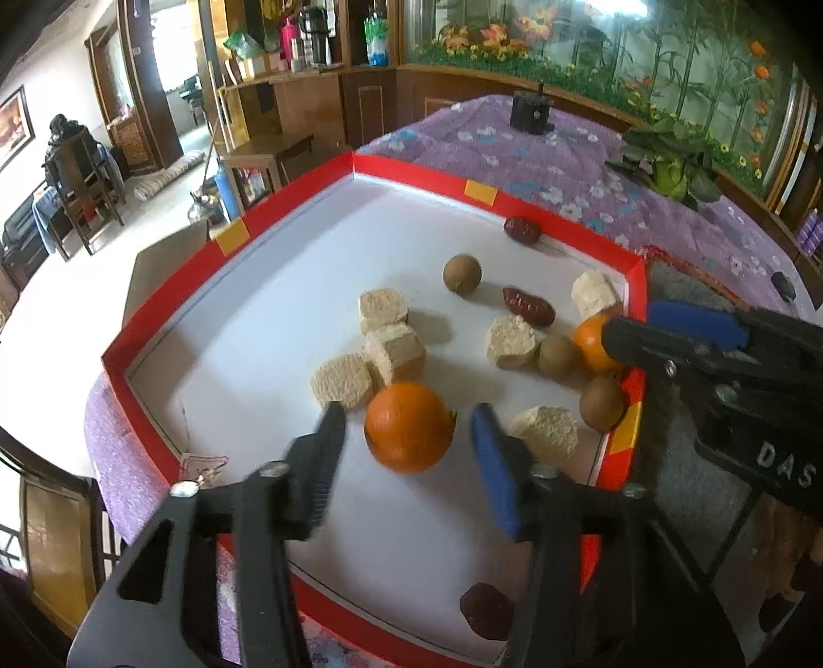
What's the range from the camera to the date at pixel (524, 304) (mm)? 164
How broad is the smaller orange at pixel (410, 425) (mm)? 33
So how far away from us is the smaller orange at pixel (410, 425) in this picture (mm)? 104
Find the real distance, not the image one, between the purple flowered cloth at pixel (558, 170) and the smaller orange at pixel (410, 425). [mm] 354
